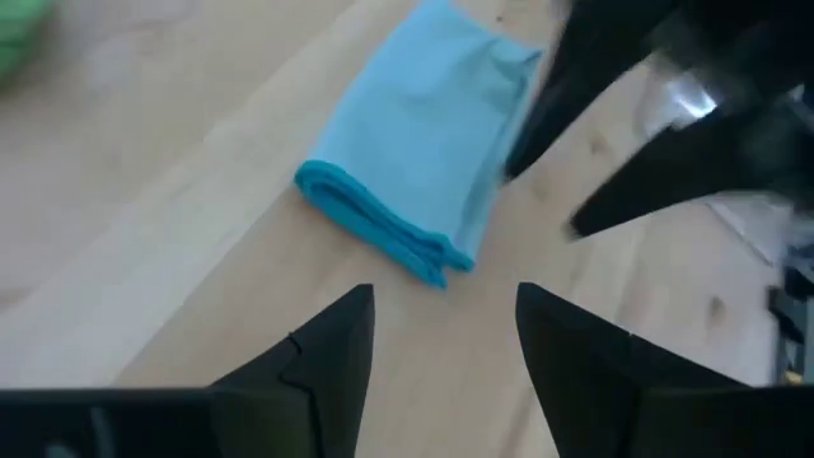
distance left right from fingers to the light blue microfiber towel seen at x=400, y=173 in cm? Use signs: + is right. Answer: -1.7
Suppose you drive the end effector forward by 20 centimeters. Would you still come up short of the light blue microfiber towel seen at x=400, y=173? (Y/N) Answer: N.
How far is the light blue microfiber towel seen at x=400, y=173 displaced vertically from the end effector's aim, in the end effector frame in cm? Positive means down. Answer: -0.6
